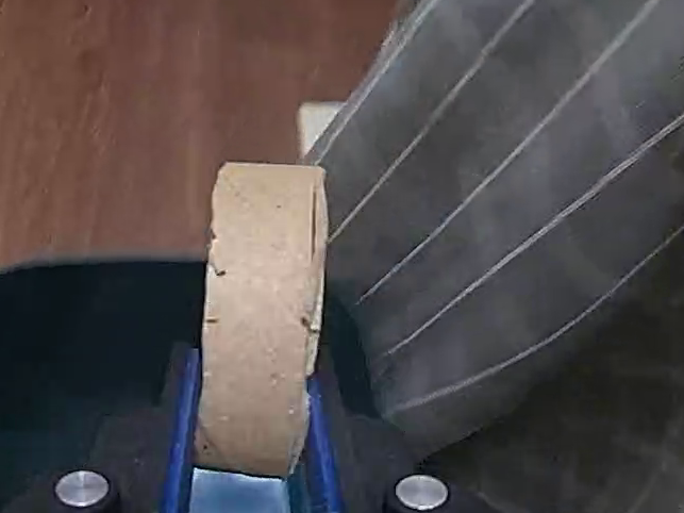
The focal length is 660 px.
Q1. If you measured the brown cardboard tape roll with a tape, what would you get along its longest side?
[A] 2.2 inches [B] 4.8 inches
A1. A

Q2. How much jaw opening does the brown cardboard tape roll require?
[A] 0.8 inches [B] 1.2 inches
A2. A

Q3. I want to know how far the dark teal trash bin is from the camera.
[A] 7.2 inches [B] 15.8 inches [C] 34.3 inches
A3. B

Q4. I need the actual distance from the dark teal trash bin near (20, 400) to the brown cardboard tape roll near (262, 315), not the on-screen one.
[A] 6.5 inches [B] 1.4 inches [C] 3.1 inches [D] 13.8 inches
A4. D

